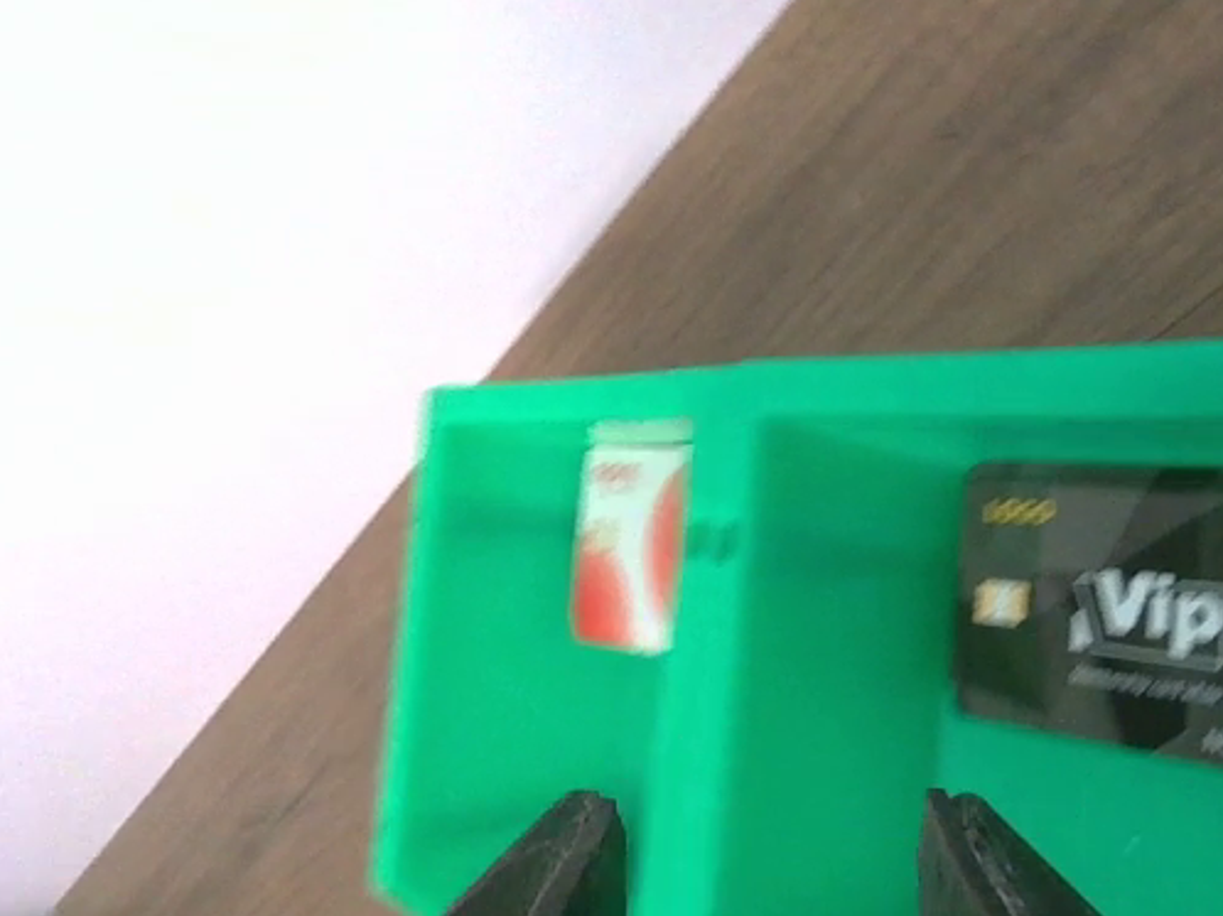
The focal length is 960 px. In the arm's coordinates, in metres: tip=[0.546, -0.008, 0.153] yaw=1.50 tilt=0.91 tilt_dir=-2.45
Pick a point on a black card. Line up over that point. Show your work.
Black card: at (1157, 612)
Spot straight below the gripper: (1194, 761)
Error right in the image ≈ -0.004 m
Error up in the image ≈ 0.029 m
Image right, in the arm's axes = (cos(yaw), sin(yaw)) = (cos(1.50), sin(1.50)) = (0.071, 0.997)
Image up, in the arm's axes = (-sin(yaw), cos(yaw)) = (-0.997, 0.071)
Move = error right × image right + error up × image up = -0.004 × (0.071, 0.997) + 0.029 × (-0.997, 0.071) = (-0.029, -0.002) m
New position = tip + move = (0.546, -0.008) + (-0.029, -0.002) = (0.517, -0.010) m
Distance to move = √((-0.029)² + (-0.002)²) = 0.029 m
Already lined up (within 0.02 m)? 0.029 ≥ 0.02, so no
